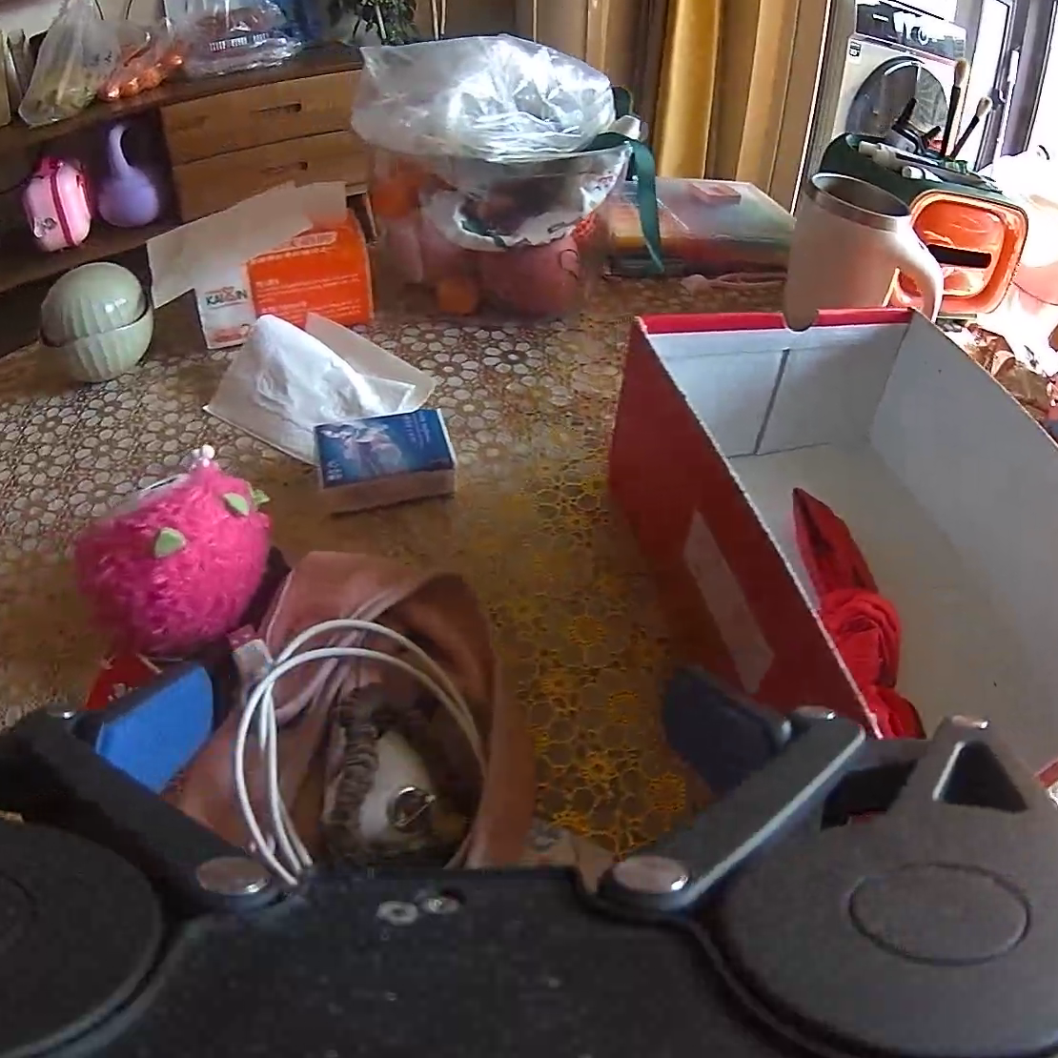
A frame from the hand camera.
Input: Is it wrong to say the tissue pack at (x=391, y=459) isn't to the right of the fuzzy pink toy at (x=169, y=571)?
Output: Yes
Input: Suppose the right side of the image were blacked out. Would the fuzzy pink toy be hidden?
Output: No
Input: Would the tissue pack overhang the gripper less than the bagged fruit bowl at (x=502, y=145) does?
Output: Yes
